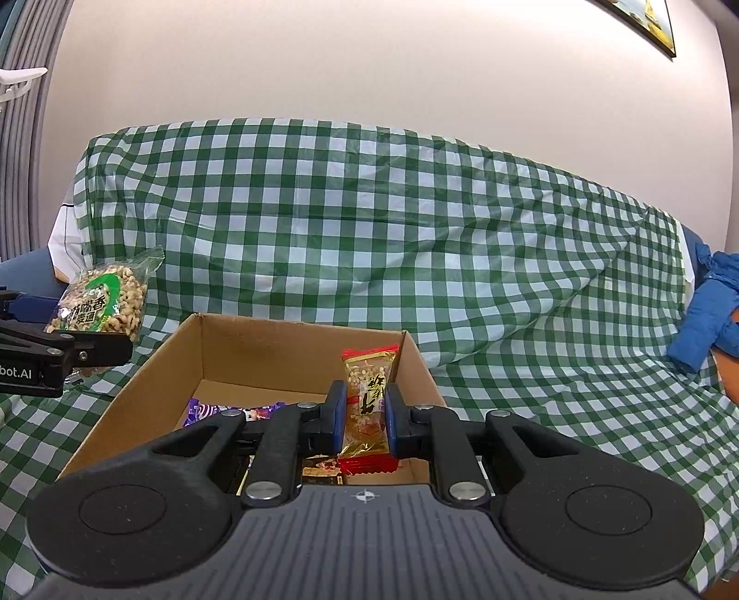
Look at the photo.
What depth would a depth sensor at the camera report for pixel x=149, y=210? Round it. Say it as you would aloud.
twenty-two inches

What depth would a depth sensor at the camera report for pixel x=459, y=98? Round it. Say it as you would aloud.
twenty-eight inches

What depth would a depth sensor at the camera report for pixel x=524, y=367? Round it. Say it as you would aloud.
twenty-five inches

What depth would a depth sensor at the camera report for pixel x=96, y=207? Round it. Say it as you would aloud.
twenty-one inches

What depth would a depth sensor at the camera report for pixel x=276, y=285? Round it. Say it as you would aloud.
twenty-four inches

Give an estimate of the distance between pixel x=149, y=210 and pixel x=524, y=367. Round it. Say it as you would aloud.
thirty-one inches

So is pixel x=153, y=551 further from the camera than 3 inches, would you say?
nope

Please estimate how far pixel x=96, y=207 lies from pixel x=560, y=538. Round it. Say it as you would aloud.
thirty-one inches

